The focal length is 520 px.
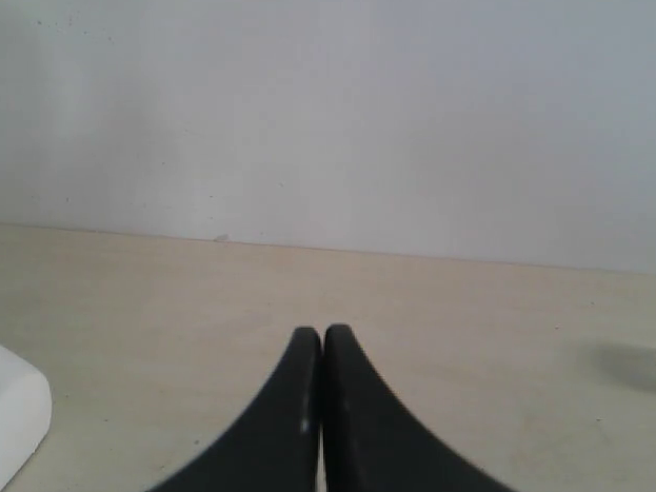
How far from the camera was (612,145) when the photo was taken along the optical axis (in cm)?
63.7

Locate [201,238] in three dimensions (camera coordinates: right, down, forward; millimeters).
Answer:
(-182, -11, 746)

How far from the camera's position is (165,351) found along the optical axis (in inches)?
19.97

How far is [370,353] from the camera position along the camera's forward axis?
517 millimetres

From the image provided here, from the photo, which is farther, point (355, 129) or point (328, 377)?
point (355, 129)

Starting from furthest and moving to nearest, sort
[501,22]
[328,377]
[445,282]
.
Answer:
[445,282] → [501,22] → [328,377]

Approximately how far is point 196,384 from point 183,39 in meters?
0.411

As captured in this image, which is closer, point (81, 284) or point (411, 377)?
point (411, 377)

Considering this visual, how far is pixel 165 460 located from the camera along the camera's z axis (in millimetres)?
387

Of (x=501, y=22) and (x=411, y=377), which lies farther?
(x=501, y=22)

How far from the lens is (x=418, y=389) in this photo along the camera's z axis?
1.546 feet

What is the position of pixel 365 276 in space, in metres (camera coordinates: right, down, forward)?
(0.049, 0.039, 0.668)

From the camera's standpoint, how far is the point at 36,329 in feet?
1.745

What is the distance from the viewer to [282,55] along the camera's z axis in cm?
62.4

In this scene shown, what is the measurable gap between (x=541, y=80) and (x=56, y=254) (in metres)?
0.648

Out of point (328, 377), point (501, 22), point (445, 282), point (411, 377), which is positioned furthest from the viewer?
point (445, 282)

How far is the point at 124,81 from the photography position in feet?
2.154

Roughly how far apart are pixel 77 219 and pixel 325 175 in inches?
14.51

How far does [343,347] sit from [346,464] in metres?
0.036

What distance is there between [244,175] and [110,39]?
232 mm

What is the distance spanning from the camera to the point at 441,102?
2.074 ft

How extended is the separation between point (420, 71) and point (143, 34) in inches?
13.39

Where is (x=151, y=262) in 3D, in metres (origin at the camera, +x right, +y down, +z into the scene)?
(-0.229, 0.022, 0.675)
